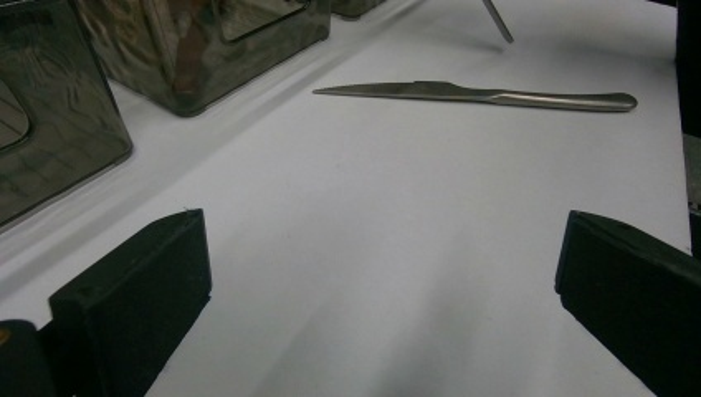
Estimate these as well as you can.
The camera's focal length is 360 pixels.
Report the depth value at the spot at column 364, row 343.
Roughly 13.5 centimeters.
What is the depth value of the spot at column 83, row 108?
Roughly 15.3 centimeters.
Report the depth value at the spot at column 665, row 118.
Roughly 25.9 centimeters.
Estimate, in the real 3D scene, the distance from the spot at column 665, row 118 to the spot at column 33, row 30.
Roughly 36.7 centimeters.
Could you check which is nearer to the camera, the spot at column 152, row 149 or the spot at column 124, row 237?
The spot at column 124, row 237.
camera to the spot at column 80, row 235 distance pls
Roughly 15.4 centimeters.
